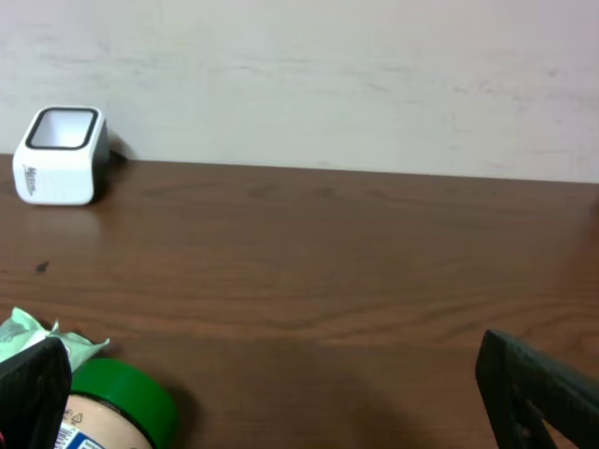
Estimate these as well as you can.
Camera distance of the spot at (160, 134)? 56.4 centimeters
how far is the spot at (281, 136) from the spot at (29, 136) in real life 31.9 centimeters
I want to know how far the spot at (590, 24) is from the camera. 54.1 centimeters
